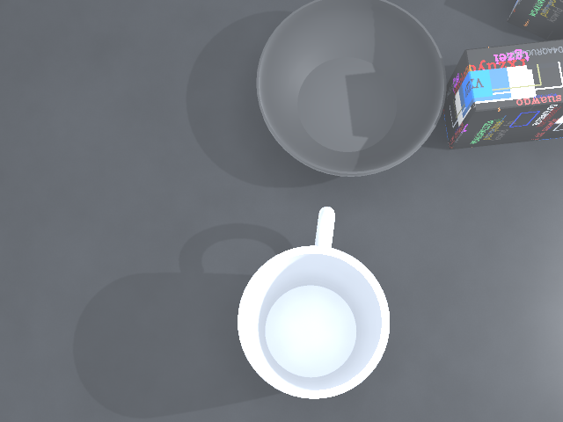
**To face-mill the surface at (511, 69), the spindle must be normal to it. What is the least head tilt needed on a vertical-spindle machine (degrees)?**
0

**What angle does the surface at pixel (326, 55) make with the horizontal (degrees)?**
39

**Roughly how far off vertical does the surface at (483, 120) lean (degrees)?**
0

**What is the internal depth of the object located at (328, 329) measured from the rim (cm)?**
10.3

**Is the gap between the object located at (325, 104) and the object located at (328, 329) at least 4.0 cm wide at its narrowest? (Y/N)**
N

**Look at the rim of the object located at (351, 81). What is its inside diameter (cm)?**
12.2

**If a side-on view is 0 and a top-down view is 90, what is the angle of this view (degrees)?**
79

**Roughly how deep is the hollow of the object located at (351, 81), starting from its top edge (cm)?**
4.5

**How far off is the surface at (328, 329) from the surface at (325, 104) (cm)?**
15.9

